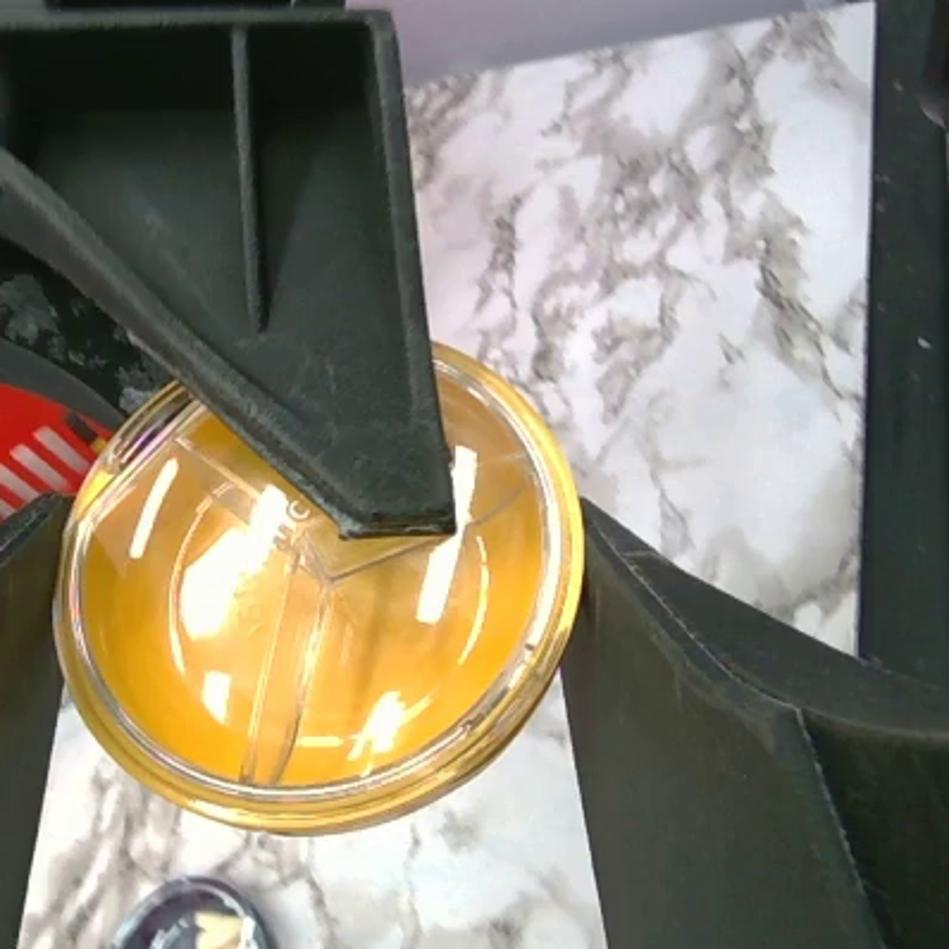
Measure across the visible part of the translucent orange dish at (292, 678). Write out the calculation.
Actual size ≈ 7.1 cm
Edges: (57, 636), (581, 562)
Apparent size = sqrt((581 - 57)^2 + (636 - 562)^2) = 529 px
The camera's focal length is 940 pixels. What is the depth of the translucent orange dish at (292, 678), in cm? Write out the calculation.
Depth = focal length * actual size / apparent size = 940 * 7.1 / 529 = 12.6 cm
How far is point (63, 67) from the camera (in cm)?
14.4
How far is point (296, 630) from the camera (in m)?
0.125
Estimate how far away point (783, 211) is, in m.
0.510
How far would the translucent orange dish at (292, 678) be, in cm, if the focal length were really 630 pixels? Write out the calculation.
Depth = focal length * actual size / apparent size = 630 * 7.1 / 529 = 8.5 cm
